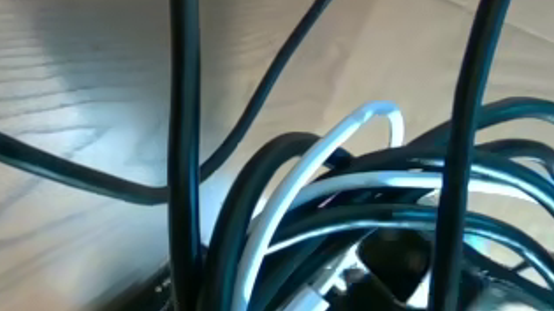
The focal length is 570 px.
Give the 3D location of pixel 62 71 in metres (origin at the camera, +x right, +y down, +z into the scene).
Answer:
(-0.100, -0.039, 0.258)

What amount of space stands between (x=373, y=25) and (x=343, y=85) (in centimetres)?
9.9

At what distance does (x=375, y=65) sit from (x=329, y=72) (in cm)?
10.1

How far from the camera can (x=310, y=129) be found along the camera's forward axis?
35.60 inches

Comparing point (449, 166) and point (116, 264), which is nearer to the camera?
point (449, 166)

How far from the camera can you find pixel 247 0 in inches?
16.63

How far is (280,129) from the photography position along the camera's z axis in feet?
2.34

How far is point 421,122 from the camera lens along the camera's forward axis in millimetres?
889

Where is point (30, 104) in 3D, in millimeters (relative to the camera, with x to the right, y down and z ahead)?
(-111, -23, 247)

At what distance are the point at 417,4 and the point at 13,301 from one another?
70.4 cm

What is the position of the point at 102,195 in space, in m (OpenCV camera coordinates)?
(-0.103, 0.024, 0.326)

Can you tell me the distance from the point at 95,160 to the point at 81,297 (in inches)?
5.17

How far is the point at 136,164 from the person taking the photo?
1.244 feet

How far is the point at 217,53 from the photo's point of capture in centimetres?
41.9

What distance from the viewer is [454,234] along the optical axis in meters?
0.11

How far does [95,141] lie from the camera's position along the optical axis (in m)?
0.32

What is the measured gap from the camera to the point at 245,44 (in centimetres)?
46.2

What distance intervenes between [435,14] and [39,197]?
0.69 metres
